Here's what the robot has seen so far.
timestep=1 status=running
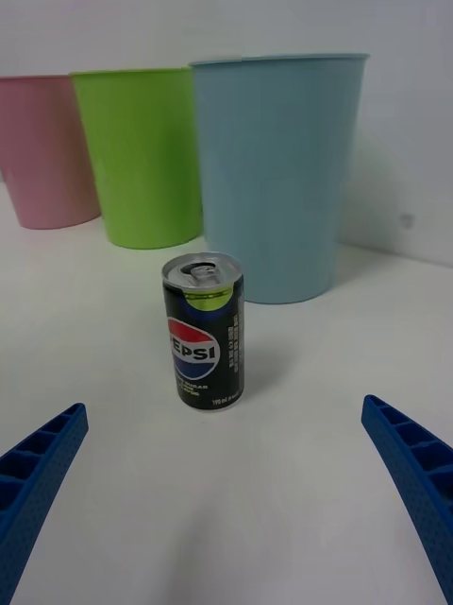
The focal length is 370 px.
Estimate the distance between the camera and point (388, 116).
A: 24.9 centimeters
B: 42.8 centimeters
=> B
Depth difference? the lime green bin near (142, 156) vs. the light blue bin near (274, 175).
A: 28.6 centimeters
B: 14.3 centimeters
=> B
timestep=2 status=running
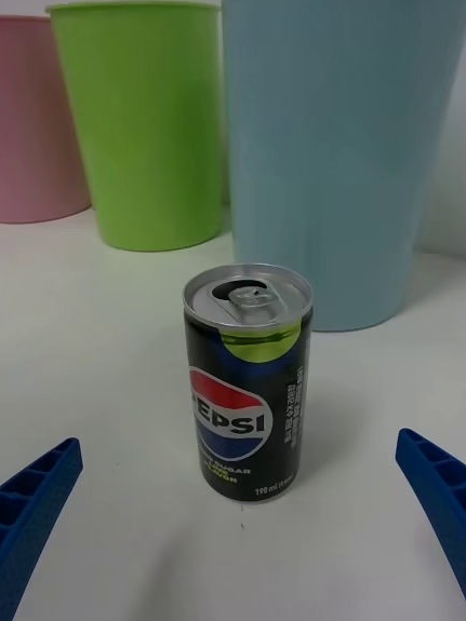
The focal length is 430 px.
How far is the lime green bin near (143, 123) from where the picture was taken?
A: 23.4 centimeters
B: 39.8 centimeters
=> B
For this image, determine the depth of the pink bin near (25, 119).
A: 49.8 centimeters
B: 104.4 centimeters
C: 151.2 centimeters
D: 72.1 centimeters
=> A
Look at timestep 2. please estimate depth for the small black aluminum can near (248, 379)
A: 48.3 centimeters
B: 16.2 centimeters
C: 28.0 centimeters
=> B
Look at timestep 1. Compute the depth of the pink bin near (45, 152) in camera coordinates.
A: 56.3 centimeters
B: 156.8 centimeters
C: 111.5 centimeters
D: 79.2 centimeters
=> A
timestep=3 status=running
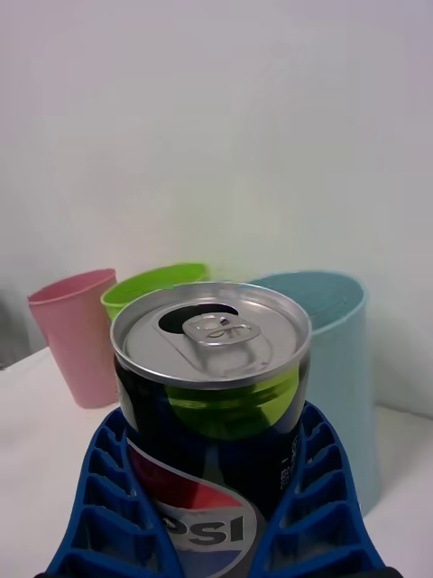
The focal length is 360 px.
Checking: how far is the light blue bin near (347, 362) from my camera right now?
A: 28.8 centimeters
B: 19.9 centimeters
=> A
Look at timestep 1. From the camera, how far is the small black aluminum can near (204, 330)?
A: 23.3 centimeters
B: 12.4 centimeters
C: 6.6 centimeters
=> A
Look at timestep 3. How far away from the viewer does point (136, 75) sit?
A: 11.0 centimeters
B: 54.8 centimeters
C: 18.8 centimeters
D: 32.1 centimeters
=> B
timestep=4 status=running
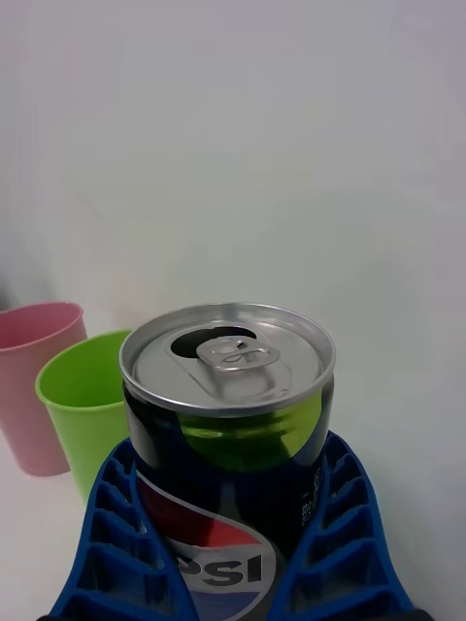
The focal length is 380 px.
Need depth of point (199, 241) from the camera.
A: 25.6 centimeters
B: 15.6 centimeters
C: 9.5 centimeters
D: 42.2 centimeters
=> D
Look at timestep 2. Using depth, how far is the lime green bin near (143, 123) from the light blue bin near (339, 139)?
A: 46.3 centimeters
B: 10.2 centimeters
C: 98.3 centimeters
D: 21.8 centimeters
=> D
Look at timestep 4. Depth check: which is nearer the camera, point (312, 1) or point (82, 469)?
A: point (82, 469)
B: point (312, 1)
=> B
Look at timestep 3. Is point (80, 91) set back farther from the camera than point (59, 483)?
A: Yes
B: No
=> A
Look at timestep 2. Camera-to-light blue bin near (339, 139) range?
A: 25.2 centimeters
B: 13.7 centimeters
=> A
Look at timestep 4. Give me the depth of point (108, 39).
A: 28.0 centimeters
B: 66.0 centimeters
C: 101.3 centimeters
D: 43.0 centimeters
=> D
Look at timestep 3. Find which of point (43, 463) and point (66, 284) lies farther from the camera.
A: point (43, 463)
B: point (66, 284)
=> B
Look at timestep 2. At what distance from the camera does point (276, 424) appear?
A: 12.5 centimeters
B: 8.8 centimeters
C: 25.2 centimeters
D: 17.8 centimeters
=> D
